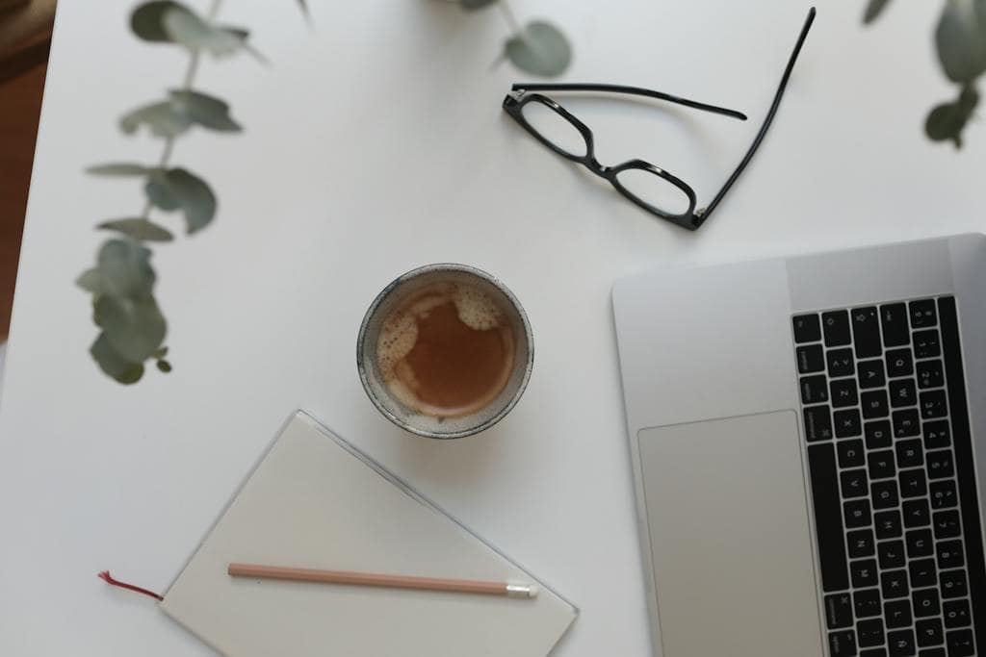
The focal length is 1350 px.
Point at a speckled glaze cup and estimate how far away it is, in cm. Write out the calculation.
Location: (409, 290)
Edge pixels: (358, 367), (531, 336)
Span in the image = √((531 - 358)² + (367 - 336)²) = 176 px
True span ≈ 10.2 cm
Depth = focal length · true span / span in the image = 1350 · 10.2 / 176 = 78.2 cm
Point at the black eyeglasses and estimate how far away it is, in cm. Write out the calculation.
Location: (633, 172)
Edge pixels: (503, 108), (754, 152)
Span in the image = √((754 - 503)² + (152 - 108)²) = 255 px
True span ≈ 15.5 cm
Depth = focal length · true span / span in the image = 1350 · 15.5 / 255 = 82.1 cm
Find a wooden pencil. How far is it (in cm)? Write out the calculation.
Location: (380, 581)
Edge pixels: (227, 569), (534, 590)
Span in the image = √((534 - 227)² + (590 - 569)²) = 308 px
True span ≈ 18.6 cm
Depth = focal length · true span / span in the image = 1350 · 18.6 / 308 = 81.5 cm
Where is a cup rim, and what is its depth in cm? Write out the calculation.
Location: (413, 276)
Edge pixels: (370, 303), (520, 396)
Span in the image = √((520 - 370)² + (396 - 303)²) = 176 px
True span ≈ 10.0 cm
Depth = focal length · true span / span in the image = 1350 · 10.0 / 176 = 76.7 cm
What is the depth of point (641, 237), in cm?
82.5
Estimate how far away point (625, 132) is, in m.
0.825
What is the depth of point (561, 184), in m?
0.823
